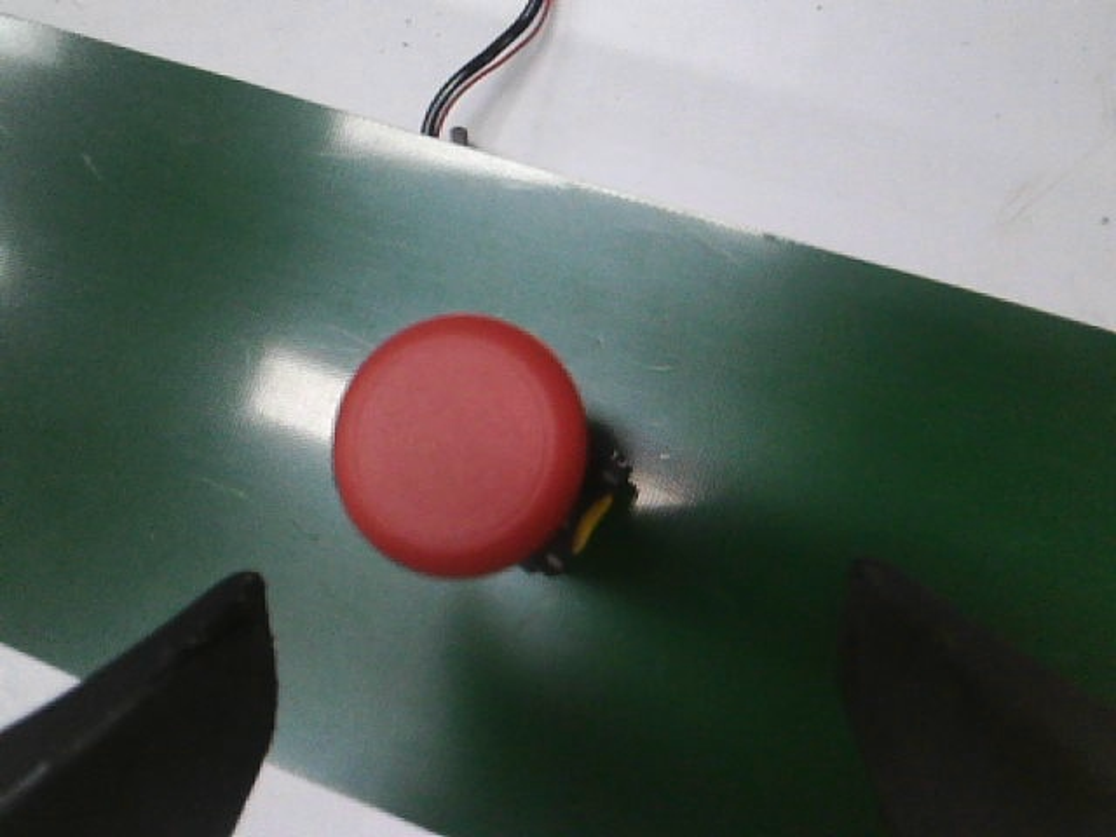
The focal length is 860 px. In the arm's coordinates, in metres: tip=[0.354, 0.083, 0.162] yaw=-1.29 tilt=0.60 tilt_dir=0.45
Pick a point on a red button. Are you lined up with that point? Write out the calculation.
Red button: at (459, 435)
Where the gripper would land if lowered straight down: (612, 619)
Offset right in the picture: about -0.011 m
Offset up in the picture: about 0.025 m
Picture right, in the arm's axes = (cos(yaw), sin(yaw)) = (cos(-1.29), sin(-1.29)) = (0.277, -0.961)
Picture up, in the arm's axes = (-sin(yaw), cos(yaw)) = (0.961, 0.277)
Move = offset right * picture right + offset up * picture up = -0.011 * (0.277, -0.961) + 0.025 * (0.961, 0.277) = (0.021, 0.017) m
Target = tip + move = (0.354, 0.083) + (0.021, 0.017) = (0.375, 0.100) m
Distance to move = sqrt(0.021^2 + 0.017^2) = 0.027 m
Lined up (within 0.02 m)? 0.027 >= 0.02, so no
